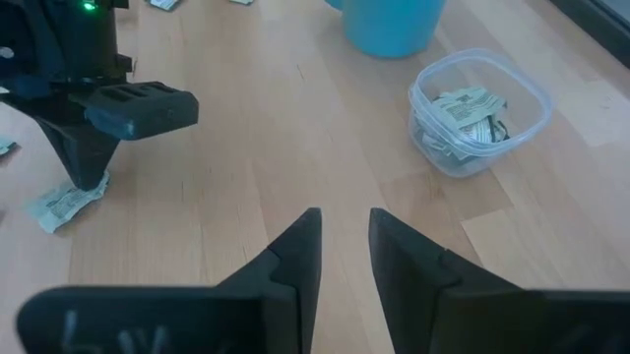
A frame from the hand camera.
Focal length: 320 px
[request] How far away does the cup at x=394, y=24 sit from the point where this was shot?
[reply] 29.3 centimeters
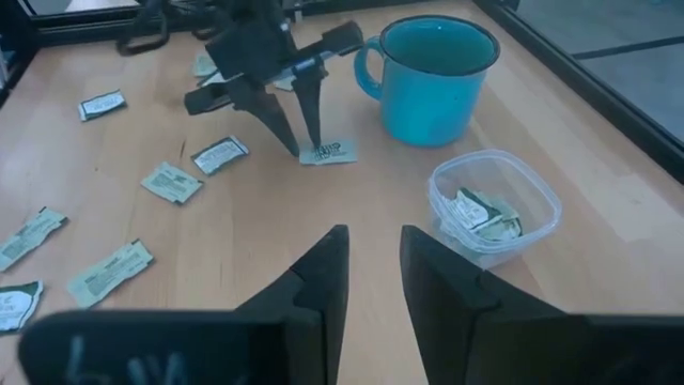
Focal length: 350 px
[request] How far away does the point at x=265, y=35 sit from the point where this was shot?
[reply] 28.4 centimeters
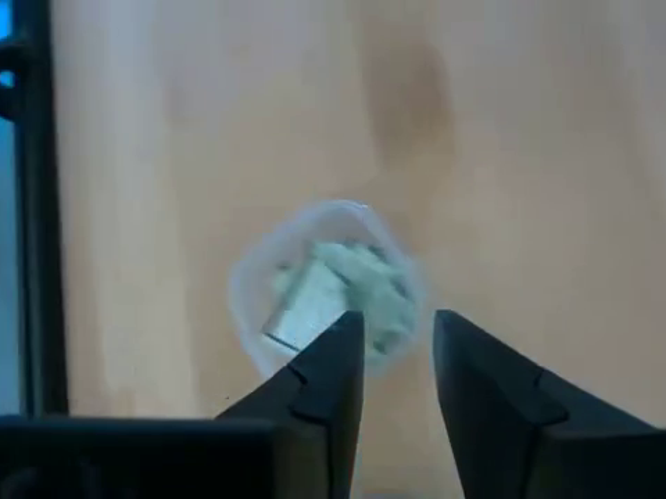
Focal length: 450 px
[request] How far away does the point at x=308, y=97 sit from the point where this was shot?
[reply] 28.0 centimeters
